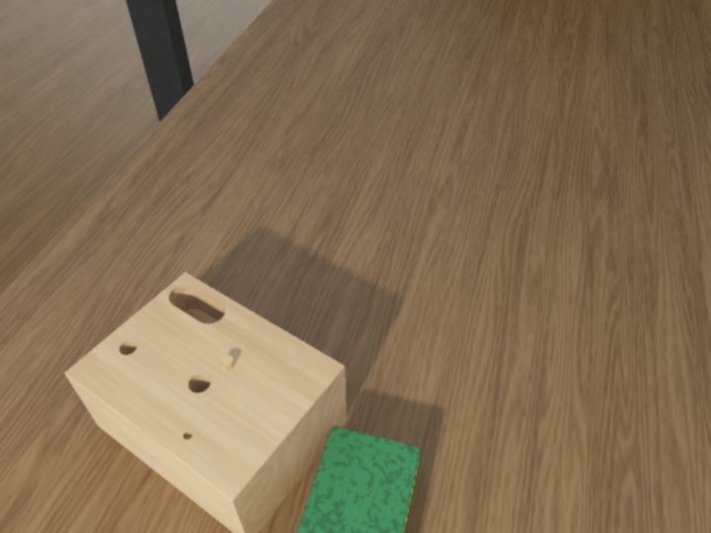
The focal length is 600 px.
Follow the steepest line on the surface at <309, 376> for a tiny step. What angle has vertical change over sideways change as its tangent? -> 0 deg
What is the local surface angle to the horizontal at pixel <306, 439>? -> 90 deg
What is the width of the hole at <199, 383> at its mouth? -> 0.6 inches
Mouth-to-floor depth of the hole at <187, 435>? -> 0.2 inches
